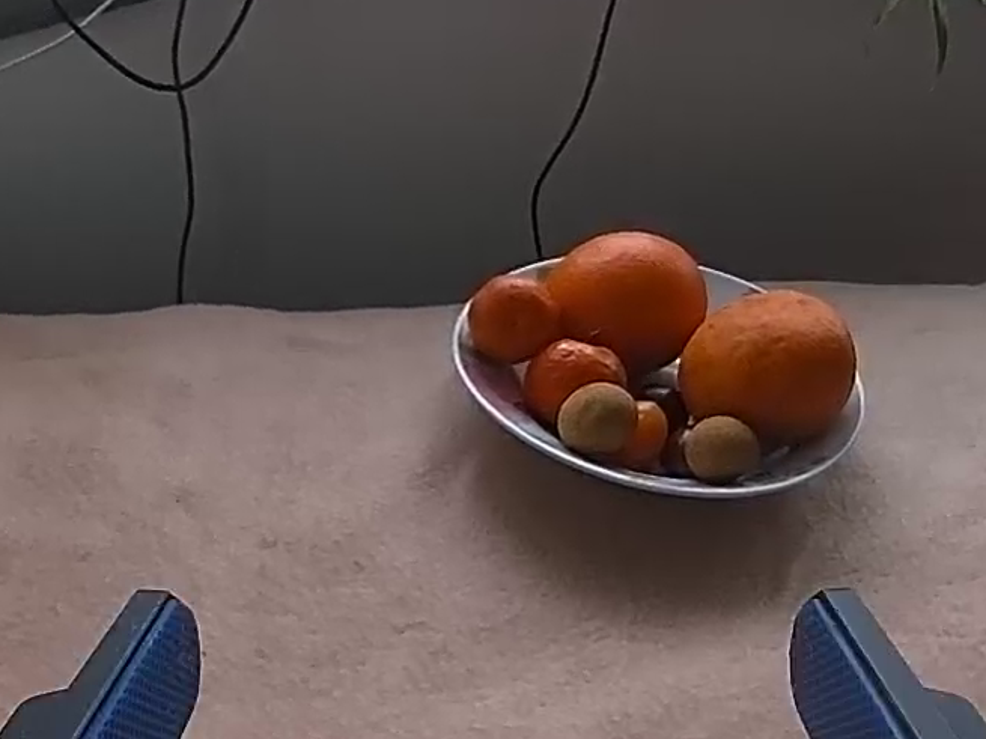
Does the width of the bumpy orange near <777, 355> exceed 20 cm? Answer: no
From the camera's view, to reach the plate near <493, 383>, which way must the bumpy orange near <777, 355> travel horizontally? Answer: left
